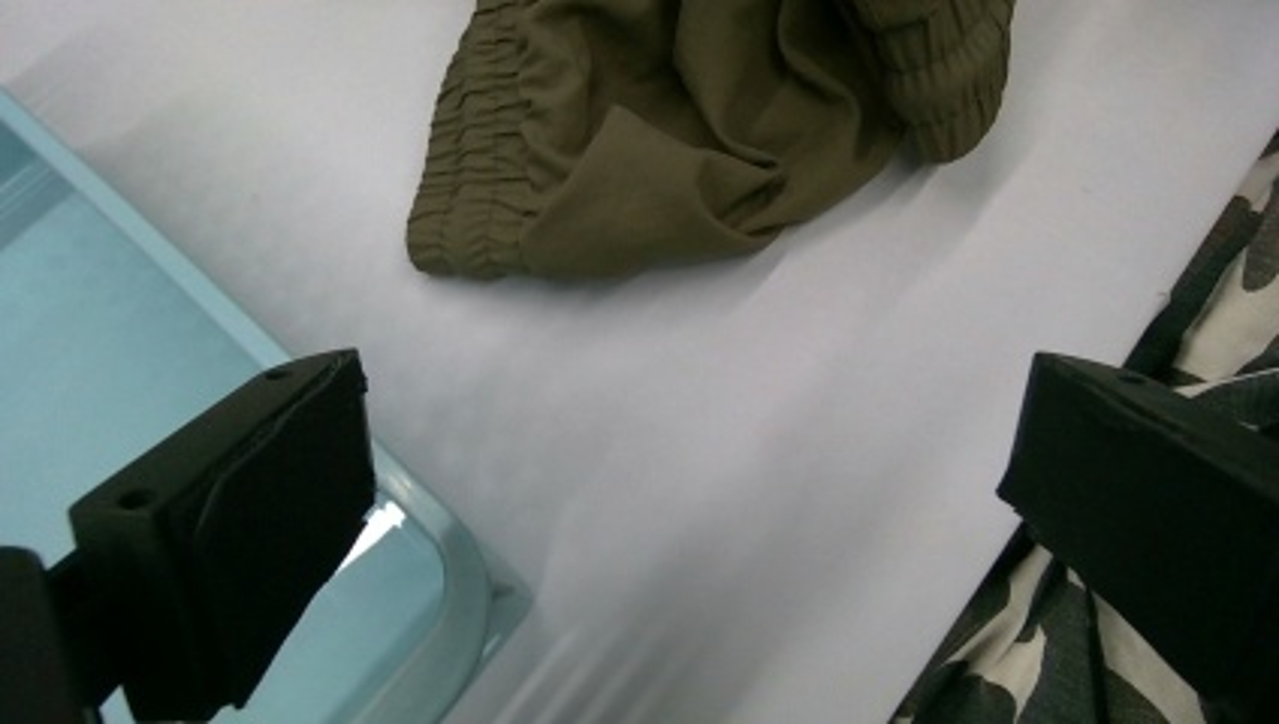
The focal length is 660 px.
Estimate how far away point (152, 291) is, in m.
0.23
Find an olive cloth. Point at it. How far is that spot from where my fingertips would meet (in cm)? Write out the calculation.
Where the fingertips would meet: pixel (695, 405), depth ~ 11.4 cm
Olive cloth: pixel (761, 134), depth ~ 20.7 cm
Ahead = object depth - fingertip depth = 20.7 - 11.4 = 9.3 cm
Right of the fingertips ~ 2.9 cm
Down from the fingertips ~ -8.0 cm
Distance = sqrt(ahead**2 + right**2 + down**2) = sqrt(9.3**2 + 2.9**2 + (-8.0)**2) = 12.6 cm
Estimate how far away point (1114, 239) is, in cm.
20.5
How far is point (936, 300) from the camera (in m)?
0.20
